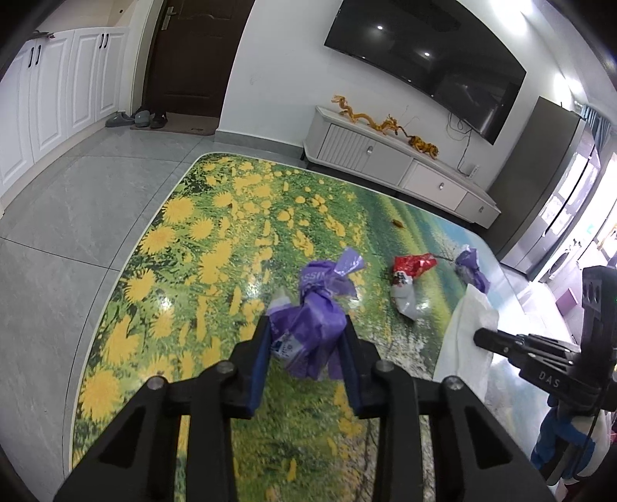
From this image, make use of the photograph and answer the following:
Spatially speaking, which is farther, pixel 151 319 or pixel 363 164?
pixel 363 164

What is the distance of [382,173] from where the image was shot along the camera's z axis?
137.0cm

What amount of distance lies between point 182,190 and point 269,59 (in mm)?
1392

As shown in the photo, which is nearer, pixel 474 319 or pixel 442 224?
pixel 474 319

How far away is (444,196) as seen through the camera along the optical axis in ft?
4.941

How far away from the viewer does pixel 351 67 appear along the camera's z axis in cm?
108.0

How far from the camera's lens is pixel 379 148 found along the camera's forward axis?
48.79 inches

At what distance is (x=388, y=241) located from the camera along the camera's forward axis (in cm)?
27.4

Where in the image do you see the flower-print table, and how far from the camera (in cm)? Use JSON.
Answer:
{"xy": [216, 247], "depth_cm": 18.6}

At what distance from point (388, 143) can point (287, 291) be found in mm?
1353

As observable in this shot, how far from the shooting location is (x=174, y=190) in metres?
0.217

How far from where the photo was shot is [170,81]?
139.5 centimetres

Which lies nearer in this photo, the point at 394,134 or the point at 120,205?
the point at 120,205

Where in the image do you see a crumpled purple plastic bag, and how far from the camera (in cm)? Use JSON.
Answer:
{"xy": [316, 320], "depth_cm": 10.3}

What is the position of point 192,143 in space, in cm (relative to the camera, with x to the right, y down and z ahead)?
(-75.1, -77.4, 130.8)

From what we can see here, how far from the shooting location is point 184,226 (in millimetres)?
190

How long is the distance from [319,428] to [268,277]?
11.6 centimetres

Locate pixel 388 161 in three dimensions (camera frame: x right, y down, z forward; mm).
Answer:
(514, -609, 1303)

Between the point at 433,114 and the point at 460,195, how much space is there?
65.8 centimetres
